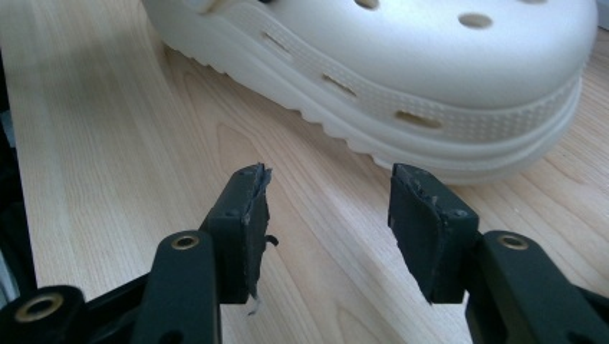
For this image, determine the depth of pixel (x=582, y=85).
6.8 inches
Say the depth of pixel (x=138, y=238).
6.6 inches
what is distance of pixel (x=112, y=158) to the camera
7.8 inches
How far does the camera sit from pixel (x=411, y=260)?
3.4 inches
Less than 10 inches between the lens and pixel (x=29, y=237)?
yep
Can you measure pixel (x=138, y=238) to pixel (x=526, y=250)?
6.8 inches
